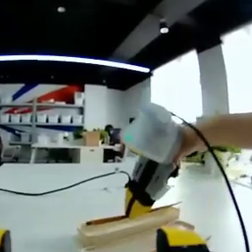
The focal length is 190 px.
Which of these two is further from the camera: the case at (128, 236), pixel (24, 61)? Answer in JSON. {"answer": "pixel (24, 61)"}
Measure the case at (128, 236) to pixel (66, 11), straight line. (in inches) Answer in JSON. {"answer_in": 124.3}
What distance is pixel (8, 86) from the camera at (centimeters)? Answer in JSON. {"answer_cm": 427.6}
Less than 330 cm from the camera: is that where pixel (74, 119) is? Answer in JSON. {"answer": false}
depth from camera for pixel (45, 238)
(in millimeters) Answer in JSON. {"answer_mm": 251}
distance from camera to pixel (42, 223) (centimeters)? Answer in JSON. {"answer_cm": 30.4}
